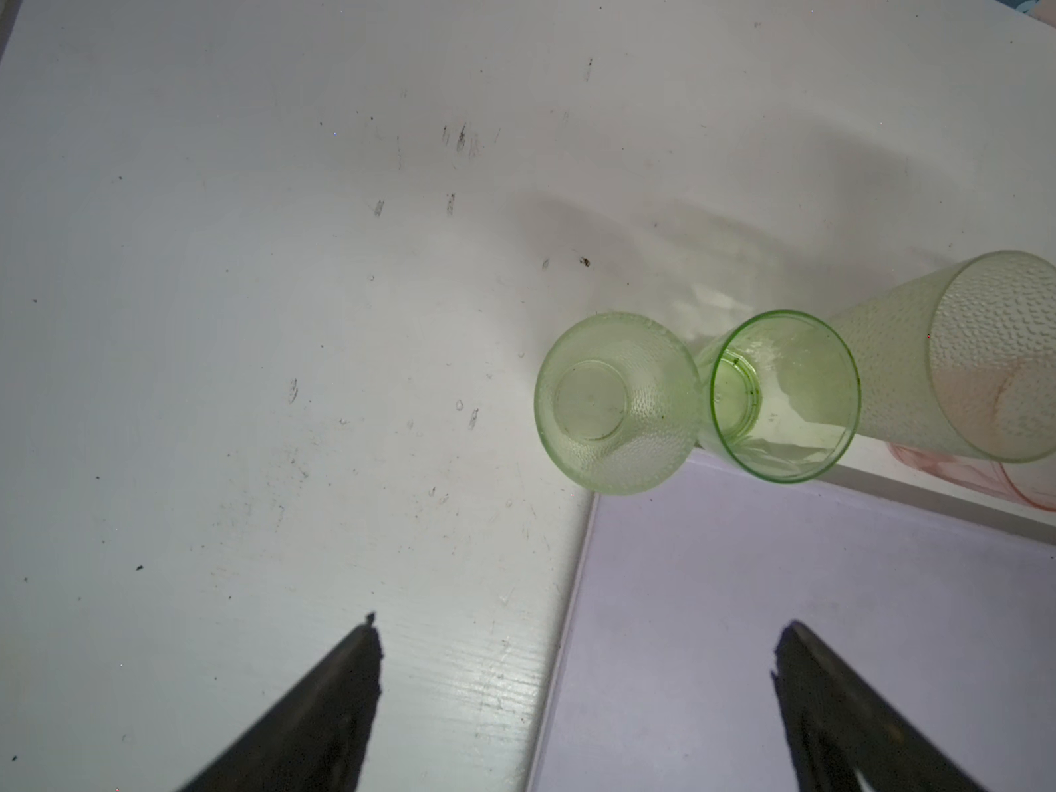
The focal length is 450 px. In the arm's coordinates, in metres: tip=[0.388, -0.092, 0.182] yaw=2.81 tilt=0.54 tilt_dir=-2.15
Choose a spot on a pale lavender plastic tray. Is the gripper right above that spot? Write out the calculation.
Pale lavender plastic tray: at (980, 622)
Spot straight below the gripper: (529, 499)
Error right in the picture ≈ 0.295 m
Error up in the picture ≈ -0.082 m
Picture right, in the arm's axes = (cos(yaw), sin(yaw)) = (cos(2.81), sin(2.81)) = (-0.946, 0.326)
Picture up, in the arm's axes = (-sin(yaw), cos(yaw)) = (-0.326, -0.946)
Move = error right · picture right + error up · picture up = 0.295 · (-0.946, 0.326) + (-0.082) · (-0.326, -0.946) = (-0.252, 0.174) m
Target = tip + move = (0.388, -0.092) + (-0.252, 0.174) = (0.136, 0.082) m
Distance to move = √((-0.252)² + 0.174²) = 0.306 m
Lined up (within 0.02 m)? 0.306 ≥ 0.02, so no
